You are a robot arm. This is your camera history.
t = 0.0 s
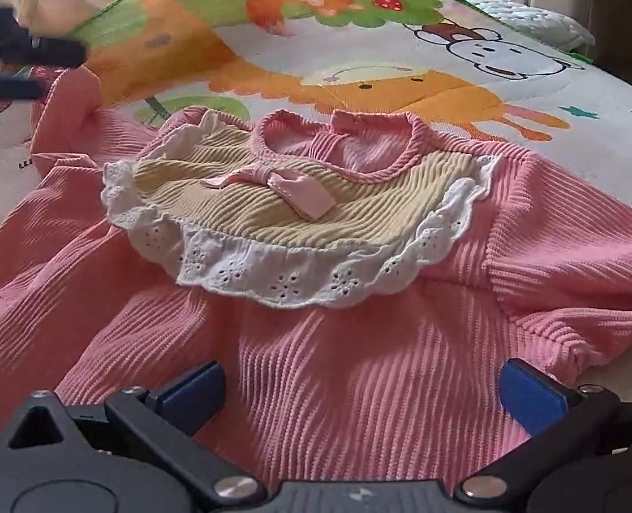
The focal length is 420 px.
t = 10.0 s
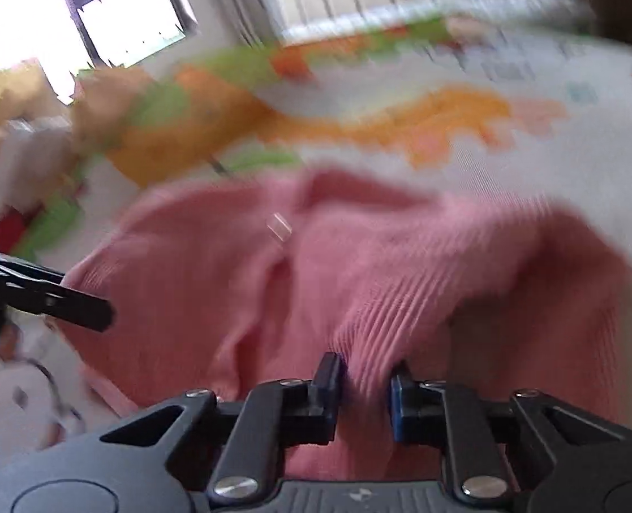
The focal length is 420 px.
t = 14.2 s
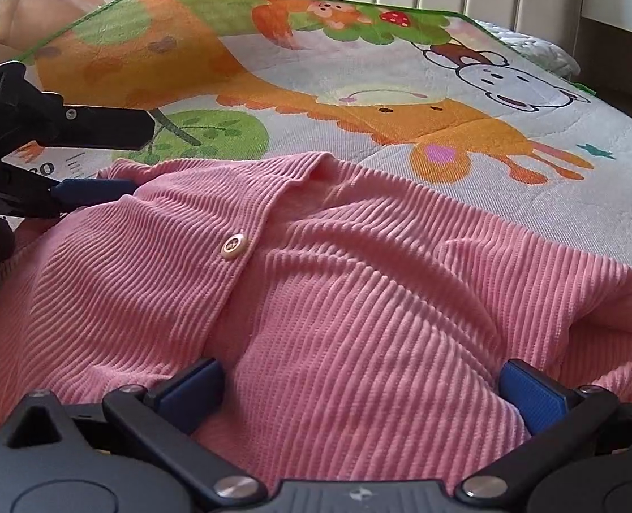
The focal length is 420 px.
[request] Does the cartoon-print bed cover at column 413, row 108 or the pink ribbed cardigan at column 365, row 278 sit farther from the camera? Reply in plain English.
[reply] Comparing the pink ribbed cardigan at column 365, row 278 and the cartoon-print bed cover at column 413, row 108, the more distant object is the cartoon-print bed cover.
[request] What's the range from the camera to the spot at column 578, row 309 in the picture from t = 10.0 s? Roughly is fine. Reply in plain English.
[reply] The spot at column 578, row 309 in the picture from t = 10.0 s lies at roughly 130 mm from the camera.
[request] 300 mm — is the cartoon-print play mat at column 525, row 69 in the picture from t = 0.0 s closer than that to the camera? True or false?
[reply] false
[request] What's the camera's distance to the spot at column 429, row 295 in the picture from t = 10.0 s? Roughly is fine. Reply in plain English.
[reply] The scene depth at the spot at column 429, row 295 in the picture from t = 10.0 s is 111 mm.
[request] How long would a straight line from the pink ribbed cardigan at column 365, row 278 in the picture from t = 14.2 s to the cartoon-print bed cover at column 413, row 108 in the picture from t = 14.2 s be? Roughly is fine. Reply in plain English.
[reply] Between the pink ribbed cardigan at column 365, row 278 in the picture from t = 14.2 s and the cartoon-print bed cover at column 413, row 108 in the picture from t = 14.2 s, the distance is 297 mm.
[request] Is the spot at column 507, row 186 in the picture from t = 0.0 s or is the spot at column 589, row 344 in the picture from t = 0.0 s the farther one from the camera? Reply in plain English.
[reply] Of the spot at column 507, row 186 in the picture from t = 0.0 s and the spot at column 589, row 344 in the picture from t = 0.0 s, the one farther from the camera is the spot at column 507, row 186 in the picture from t = 0.0 s.
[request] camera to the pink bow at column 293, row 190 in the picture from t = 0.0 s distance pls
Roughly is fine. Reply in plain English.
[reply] Along the camera's viewing axis, the pink bow at column 293, row 190 in the picture from t = 0.0 s is 182 mm out.
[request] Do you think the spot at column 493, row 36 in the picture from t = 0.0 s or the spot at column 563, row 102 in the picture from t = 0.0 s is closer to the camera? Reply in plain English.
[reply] Of the spot at column 493, row 36 in the picture from t = 0.0 s and the spot at column 563, row 102 in the picture from t = 0.0 s, nearest the camera position is the spot at column 563, row 102 in the picture from t = 0.0 s.
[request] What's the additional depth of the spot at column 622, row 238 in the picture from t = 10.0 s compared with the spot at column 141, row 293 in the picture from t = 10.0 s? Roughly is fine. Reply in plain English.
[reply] The difference in camera distance, the spot at column 622, row 238 in the picture from t = 10.0 s minus the spot at column 141, row 293 in the picture from t = 10.0 s, is 29 mm.
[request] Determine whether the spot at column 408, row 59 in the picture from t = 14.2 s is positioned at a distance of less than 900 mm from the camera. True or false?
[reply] true
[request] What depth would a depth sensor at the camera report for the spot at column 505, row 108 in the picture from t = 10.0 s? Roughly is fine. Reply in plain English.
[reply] The spot at column 505, row 108 in the picture from t = 10.0 s has a depth from the camera of 385 mm.
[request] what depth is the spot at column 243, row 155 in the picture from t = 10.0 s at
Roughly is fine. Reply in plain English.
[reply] The camera is separated from the spot at column 243, row 155 in the picture from t = 10.0 s by 517 mm.
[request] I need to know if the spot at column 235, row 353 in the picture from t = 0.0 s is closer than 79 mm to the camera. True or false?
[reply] false
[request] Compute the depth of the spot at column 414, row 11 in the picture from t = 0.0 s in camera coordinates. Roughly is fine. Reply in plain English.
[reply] Seen from the camera, the spot at column 414, row 11 in the picture from t = 0.0 s lies at a depth of 552 mm.
